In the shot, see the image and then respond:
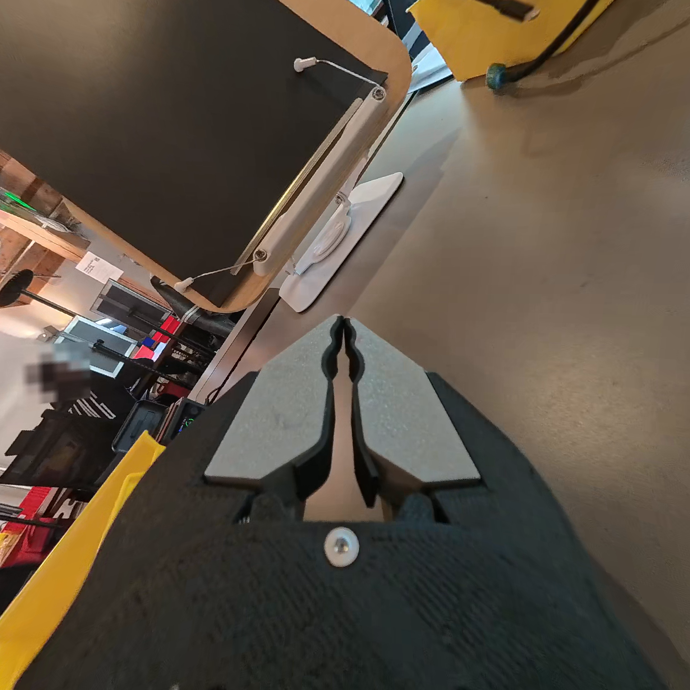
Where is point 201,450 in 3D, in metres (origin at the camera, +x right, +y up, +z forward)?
(-0.035, -0.026, 0.071)

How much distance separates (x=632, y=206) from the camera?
140mm

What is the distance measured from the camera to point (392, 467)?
6.7 cm

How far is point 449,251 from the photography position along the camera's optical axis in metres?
0.224

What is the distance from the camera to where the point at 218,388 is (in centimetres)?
47.4

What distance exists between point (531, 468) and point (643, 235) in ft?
0.444

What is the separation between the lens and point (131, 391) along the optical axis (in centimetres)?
193.4

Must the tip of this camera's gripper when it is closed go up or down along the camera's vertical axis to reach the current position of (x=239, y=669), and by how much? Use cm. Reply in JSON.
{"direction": "down", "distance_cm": 5.7}

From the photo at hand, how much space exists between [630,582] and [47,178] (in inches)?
19.48

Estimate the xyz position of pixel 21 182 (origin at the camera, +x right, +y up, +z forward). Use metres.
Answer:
(-4.874, 2.441, 4.355)

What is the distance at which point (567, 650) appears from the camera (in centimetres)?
4.0

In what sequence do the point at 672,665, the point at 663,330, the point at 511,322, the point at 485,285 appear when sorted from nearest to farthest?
the point at 672,665
the point at 663,330
the point at 511,322
the point at 485,285

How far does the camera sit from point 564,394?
12.0cm

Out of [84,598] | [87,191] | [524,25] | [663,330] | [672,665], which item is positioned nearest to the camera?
[84,598]

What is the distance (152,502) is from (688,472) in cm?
14.6

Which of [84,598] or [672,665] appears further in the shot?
[672,665]

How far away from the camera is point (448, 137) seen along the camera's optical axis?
335 millimetres

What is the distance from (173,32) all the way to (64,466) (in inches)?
83.64

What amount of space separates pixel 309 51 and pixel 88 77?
0.229 metres

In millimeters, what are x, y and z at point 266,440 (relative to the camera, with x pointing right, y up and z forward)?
(-20, -24, 73)

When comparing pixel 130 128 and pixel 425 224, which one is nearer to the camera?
pixel 425 224

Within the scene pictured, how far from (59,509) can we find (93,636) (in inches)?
112.32

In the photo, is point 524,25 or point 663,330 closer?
point 663,330

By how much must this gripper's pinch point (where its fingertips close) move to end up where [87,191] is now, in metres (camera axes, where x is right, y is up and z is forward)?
(-0.256, 0.139, 0.136)

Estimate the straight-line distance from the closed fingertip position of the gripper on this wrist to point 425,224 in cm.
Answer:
17.1

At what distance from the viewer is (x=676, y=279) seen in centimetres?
11.3

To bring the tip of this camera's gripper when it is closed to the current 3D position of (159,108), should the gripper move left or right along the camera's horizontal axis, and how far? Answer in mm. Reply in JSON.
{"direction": "left", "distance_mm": 186}
